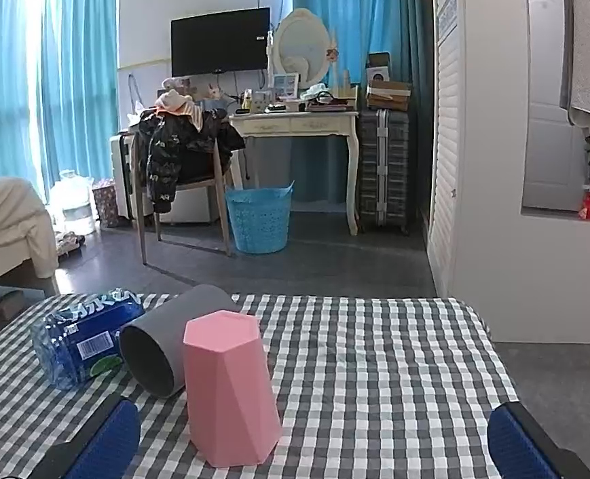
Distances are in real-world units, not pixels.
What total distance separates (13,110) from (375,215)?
3.135 m

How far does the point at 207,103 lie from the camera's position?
2614 mm

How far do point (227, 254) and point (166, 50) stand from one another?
1734mm

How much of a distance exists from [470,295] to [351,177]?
1252 millimetres

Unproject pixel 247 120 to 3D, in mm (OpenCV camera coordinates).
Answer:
(-277, -693, 2357)

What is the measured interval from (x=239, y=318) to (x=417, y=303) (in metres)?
0.261

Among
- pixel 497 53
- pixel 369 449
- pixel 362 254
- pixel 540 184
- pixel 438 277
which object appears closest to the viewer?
pixel 369 449

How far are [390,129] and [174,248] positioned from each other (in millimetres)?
1369

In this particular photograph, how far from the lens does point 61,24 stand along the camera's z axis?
298.1 cm

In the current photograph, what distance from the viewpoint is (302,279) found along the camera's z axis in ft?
6.120

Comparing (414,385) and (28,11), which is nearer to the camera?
(414,385)

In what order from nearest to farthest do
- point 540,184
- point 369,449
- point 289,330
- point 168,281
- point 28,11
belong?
point 369,449 → point 289,330 → point 540,184 → point 168,281 → point 28,11

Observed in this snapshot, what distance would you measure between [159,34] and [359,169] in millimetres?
1851

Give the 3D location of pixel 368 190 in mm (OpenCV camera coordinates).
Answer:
(417, -285, 2370)

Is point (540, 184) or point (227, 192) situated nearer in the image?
point (540, 184)

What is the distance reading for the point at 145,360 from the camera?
35.6 cm

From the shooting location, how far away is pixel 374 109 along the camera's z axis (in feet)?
7.356

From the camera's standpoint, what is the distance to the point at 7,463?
0.783 feet

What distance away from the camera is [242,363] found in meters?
0.244

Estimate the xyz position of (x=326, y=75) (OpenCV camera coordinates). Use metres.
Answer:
(0.192, -1.048, 2.525)

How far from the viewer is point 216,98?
273.7cm

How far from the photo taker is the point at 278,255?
7.077 feet

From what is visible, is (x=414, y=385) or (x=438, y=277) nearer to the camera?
(x=414, y=385)
